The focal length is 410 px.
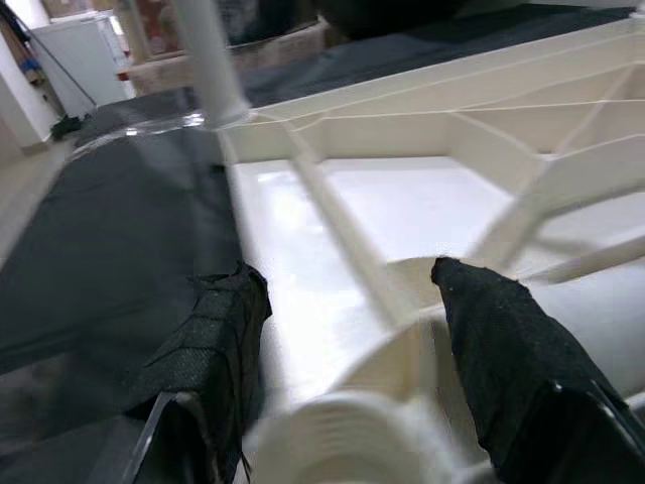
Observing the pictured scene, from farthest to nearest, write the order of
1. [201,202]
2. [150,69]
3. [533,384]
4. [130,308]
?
[150,69] → [201,202] → [130,308] → [533,384]

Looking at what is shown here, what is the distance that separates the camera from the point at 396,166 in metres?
0.303

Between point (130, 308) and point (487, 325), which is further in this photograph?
point (130, 308)

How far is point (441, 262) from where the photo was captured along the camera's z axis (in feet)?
0.347

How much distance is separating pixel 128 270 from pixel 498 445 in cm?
24.2

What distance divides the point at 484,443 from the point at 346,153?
0.274 meters

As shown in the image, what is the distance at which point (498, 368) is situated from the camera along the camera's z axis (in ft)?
0.236

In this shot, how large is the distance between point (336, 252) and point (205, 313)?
0.141 meters

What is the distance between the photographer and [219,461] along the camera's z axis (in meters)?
0.068

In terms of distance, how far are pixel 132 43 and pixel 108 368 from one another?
1.017 metres

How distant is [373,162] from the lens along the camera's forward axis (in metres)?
0.314

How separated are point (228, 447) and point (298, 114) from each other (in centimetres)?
32.5

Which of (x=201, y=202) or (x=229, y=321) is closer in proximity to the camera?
(x=229, y=321)

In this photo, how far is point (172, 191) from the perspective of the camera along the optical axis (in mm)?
341

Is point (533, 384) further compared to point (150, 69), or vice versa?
point (150, 69)

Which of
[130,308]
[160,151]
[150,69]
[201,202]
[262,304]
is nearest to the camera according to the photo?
[262,304]

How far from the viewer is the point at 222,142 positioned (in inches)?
13.33

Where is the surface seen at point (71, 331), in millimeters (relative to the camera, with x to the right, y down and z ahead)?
(-136, 48, 217)

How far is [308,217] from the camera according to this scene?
0.257 m

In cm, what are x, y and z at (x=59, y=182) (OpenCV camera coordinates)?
(-26.6, -6.0, 40.6)

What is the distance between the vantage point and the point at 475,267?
0.319 feet

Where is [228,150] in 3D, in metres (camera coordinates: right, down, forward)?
(-0.080, -0.075, 0.337)

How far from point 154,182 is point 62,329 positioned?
17.6 cm
